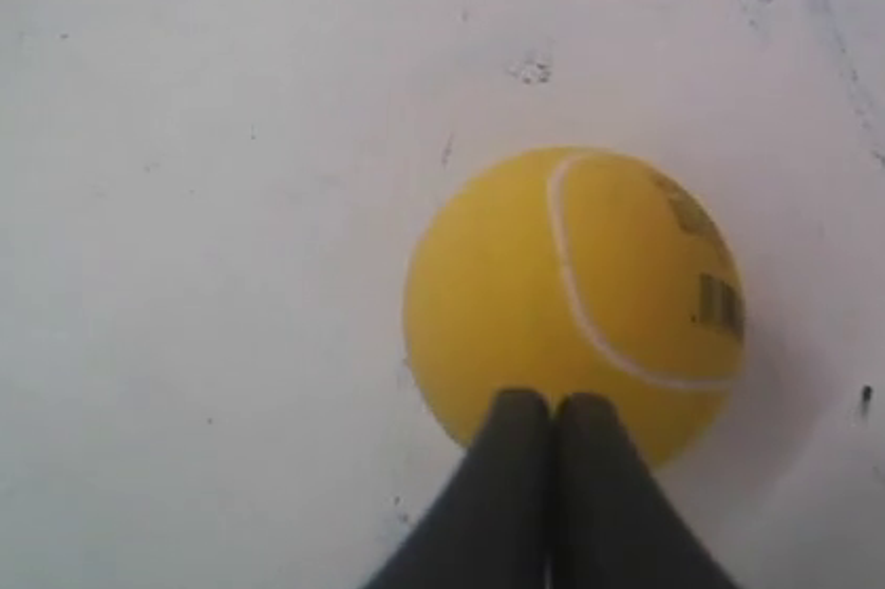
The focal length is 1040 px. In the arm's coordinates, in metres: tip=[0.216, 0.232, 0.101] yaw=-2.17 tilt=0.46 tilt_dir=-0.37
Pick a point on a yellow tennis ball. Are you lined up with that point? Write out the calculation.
Yellow tennis ball: pixel (571, 273)
Where the gripper would land: (590, 395)
Error right in the picture ~ -0.001 m
Error up in the picture ~ 0.024 m
Picture right, in the arm's axes = (cos(yaw), sin(yaw)) = (cos(-2.17), sin(-2.17)) = (-0.564, -0.826)
Picture up, in the arm's axes = (-sin(yaw), cos(yaw)) = (0.826, -0.564)
Move = error right * picture right + error up * picture up = -0.001 * (-0.564, -0.826) + 0.024 * (0.826, -0.564) = (0.020, -0.013) m
Goal = tip + move = (0.216, 0.232) + (0.020, -0.013) = (0.236, 0.219) m
Distance to move = sqrt(0.020**2 + (-0.013)**2) = 0.024 m
Lined up (within 0.02 m)? 0.024 >= 0.02, so no
